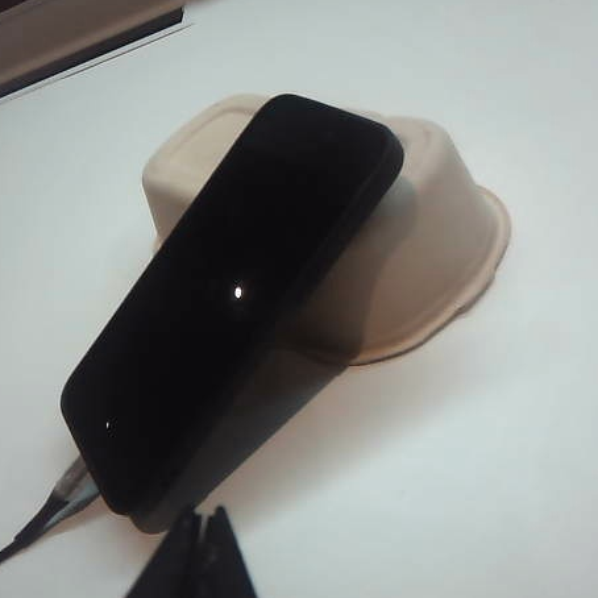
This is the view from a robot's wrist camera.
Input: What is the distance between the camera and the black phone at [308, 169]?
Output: Looks like 21.6 cm.
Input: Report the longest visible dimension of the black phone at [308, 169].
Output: close to 16.0 cm
